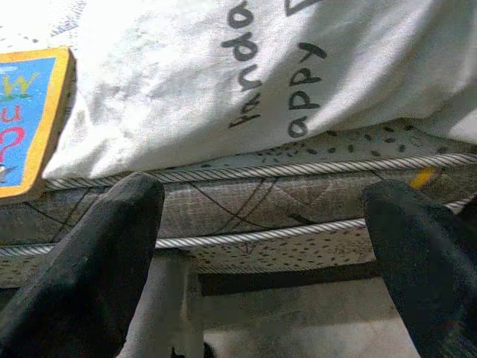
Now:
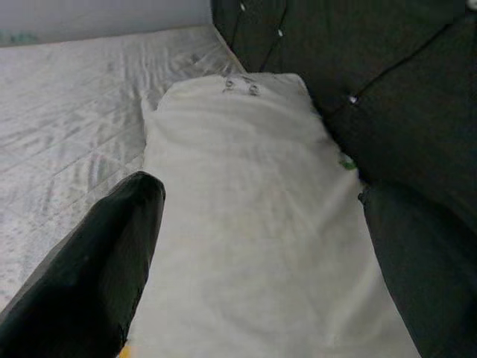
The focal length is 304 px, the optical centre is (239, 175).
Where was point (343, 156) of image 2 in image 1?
out of view
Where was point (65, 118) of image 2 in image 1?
out of view
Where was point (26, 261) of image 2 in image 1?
out of view
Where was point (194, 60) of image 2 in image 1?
out of view
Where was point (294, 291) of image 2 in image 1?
out of view
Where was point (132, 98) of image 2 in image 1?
out of view
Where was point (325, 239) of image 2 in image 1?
out of view
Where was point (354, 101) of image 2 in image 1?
out of view
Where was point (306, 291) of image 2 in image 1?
out of view
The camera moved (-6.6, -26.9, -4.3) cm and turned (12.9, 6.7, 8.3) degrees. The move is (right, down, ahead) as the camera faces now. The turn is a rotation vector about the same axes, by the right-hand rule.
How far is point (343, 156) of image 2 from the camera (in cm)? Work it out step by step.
Same point in image 1: out of view, so can't triangulate
Depth ≈ 43.5 cm
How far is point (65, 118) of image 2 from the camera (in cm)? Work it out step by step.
Same point in image 1: out of view, so can't triangulate
Depth ≈ 79.7 cm
